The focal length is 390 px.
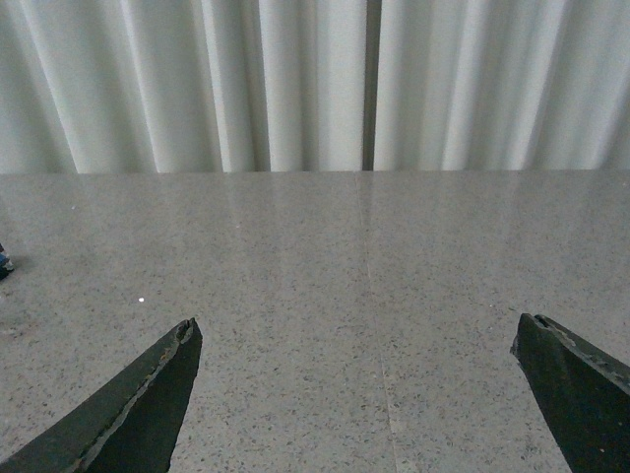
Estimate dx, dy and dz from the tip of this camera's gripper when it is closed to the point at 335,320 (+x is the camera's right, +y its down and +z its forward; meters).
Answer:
(0.009, 0.046, 0.238)

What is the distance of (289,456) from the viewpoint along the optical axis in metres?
0.235

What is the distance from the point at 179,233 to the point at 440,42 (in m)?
0.474

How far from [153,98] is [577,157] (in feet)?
2.349

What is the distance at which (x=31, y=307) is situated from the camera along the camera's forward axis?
14.01 inches

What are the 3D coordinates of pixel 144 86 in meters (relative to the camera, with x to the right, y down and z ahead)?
(-0.266, -0.241, 0.605)

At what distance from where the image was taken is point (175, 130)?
66.0 centimetres

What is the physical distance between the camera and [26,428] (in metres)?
0.252

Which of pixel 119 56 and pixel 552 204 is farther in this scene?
pixel 119 56

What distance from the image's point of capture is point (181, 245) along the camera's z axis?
0.450m

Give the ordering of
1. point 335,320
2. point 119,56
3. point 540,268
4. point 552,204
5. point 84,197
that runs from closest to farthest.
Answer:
point 335,320 < point 540,268 < point 552,204 < point 84,197 < point 119,56

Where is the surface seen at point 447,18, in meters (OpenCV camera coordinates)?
(0.194, -0.327, 0.570)

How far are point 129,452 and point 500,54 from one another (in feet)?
2.300

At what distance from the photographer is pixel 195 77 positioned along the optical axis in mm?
642

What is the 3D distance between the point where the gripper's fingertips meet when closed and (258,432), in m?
0.184

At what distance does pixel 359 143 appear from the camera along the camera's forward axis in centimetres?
65.4

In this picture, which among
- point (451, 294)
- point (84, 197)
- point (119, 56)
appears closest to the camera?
point (451, 294)

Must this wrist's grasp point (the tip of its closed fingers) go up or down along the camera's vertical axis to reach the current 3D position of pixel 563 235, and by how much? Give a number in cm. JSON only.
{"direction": "up", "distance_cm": 3.0}

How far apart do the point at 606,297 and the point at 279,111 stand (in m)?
0.501

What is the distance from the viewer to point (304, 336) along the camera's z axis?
12.66 inches

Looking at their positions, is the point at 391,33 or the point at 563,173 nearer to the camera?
the point at 391,33

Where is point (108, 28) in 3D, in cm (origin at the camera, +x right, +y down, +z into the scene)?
(-31.5, -32.5, 59.1)

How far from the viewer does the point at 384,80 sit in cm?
60.1

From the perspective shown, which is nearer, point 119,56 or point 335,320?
point 335,320

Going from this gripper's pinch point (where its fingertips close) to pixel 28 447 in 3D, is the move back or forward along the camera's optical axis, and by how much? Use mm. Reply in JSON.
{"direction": "back", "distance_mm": 40}

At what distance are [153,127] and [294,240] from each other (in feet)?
1.164

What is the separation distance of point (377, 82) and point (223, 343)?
48.3 centimetres
